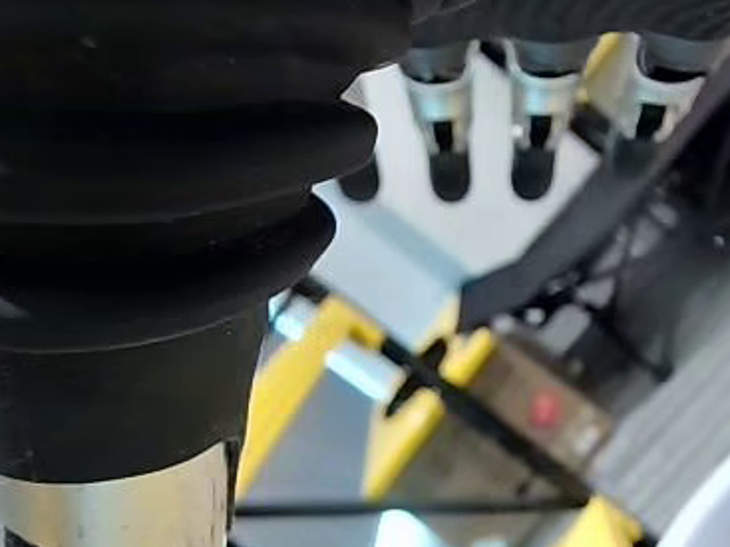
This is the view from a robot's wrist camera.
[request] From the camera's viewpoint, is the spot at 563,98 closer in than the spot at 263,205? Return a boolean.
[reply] false
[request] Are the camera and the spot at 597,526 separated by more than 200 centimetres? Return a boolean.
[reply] false
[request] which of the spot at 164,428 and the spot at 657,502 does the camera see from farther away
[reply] The spot at 657,502 is more distant.
